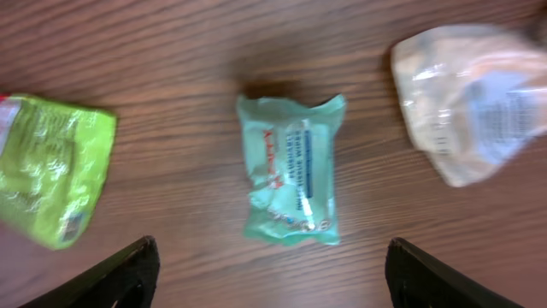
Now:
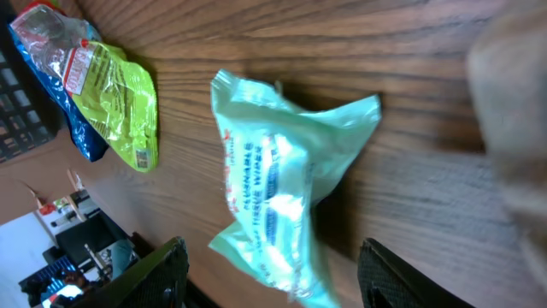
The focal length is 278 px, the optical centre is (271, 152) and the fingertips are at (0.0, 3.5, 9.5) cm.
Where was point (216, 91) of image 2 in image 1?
[244, 107]
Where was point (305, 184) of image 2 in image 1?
[328, 145]
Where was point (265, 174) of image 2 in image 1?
[303, 147]
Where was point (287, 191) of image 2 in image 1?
[319, 153]
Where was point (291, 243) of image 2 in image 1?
[325, 189]
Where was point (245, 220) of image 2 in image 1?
[288, 189]
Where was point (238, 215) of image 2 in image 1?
[280, 189]
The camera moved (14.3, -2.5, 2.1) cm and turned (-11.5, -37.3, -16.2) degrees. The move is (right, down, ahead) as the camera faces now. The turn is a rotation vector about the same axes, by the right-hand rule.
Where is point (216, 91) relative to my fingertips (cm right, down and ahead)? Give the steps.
In image 1: (244, 107)
Lens distortion: small
Without the rotation = (244, 107) rotated by (11.5, 37.3, 16.2) degrees = (475, 54)
Disparity in x = 475 − 216 = 259 px
Pixels from centre = 475 − 271 = 204 px
Depth = (focal length × move right − pixels from centre × move ahead) ÷ disparity = (278 × 14.3 − 204 × 2.1) ÷ 259 = (3975.4 − 428.4) ÷ 259 = 3547 ÷ 259 = 13.7 cm
Right of the camera = (x − centre x) × depth ÷ focal length = (216 − 271) × 13.7 ÷ 278 = -2.7 cm
Down from the camera = (y − centre y) × depth ÷ focal length = (91 − 152) × 13.7 ÷ 278 = -3.0 cm
Offset = (right, down, depth) − fingertips = (-2.7, -3.0, 13.7) − (0.0, 3.5, 9.5) = (-2.7, -6.5, 4.2) cm
Between the fingers? no
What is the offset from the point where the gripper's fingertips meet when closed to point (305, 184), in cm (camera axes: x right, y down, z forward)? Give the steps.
In image 1: (328, 145)
Lens distortion: small
Without the rotation = (328, 145) rotated by (11.5, 37.3, 16.2) degrees = (602, 129)
Disparity in x = 602 − 305 = 297 px
Pixels from centre = 602 − 271 = 331 px
Depth = (focal length × move right − pixels from centre × move ahead) ÷ disparity = (278 × 14.3 − 331 × 2.1) ÷ 297 = (3975.4 − 695.1) ÷ 297 = 3280.3 ÷ 297 = 11.0 cm
Right of the camera = (x − centre x) × depth ÷ focal length = (305 − 271) × 11.0 ÷ 278 = 1.3 cm
Down from the camera = (y − centre y) × depth ÷ focal length = (184 − 152) × 11.0 ÷ 278 = 1.3 cm
Offset = (right, down, depth) − fingertips = (1.3, 1.3, 11.0) − (0.0, 3.5, 9.5) = (1.3, -2.2, 1.5) cm
Between the fingers? no
